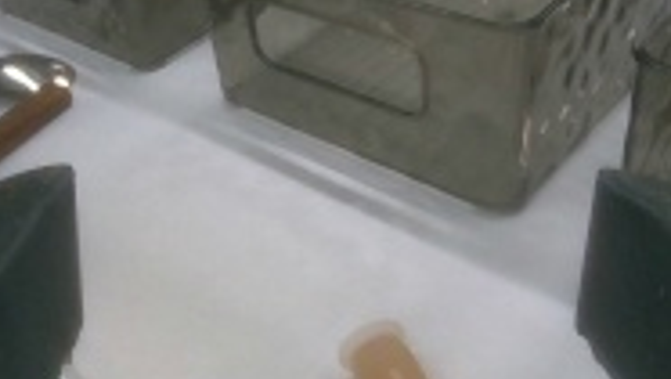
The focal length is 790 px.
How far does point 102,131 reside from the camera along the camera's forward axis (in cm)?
35.1

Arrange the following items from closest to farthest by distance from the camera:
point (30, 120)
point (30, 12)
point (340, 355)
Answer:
1. point (340, 355)
2. point (30, 120)
3. point (30, 12)

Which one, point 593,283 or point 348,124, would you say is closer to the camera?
point 593,283

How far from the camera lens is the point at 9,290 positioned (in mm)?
75

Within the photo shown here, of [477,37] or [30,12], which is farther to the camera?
[30,12]

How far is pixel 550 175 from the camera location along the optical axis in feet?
0.992

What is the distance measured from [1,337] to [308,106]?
0.256 meters

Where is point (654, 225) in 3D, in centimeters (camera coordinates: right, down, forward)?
(3.3, 0.4, 8.6)

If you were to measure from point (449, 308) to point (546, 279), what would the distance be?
3.4cm

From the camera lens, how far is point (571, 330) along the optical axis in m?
0.248

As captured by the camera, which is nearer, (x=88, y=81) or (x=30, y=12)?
(x=88, y=81)

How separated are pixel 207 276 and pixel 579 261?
126 mm

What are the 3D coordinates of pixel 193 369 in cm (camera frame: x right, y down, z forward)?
(-4.5, 5.6, 24.4)

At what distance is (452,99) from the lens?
0.884 feet

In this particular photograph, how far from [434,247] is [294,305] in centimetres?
5.4

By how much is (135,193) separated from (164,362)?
0.298 ft

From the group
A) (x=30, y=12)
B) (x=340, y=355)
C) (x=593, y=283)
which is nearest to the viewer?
(x=593, y=283)

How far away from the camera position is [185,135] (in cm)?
34.4

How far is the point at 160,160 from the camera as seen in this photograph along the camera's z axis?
0.332m

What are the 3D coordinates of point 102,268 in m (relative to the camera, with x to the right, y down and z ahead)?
(-0.085, 0.029, 0.282)

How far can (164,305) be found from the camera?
0.266 meters

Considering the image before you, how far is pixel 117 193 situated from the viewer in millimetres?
316

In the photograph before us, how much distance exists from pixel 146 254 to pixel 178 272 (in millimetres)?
18
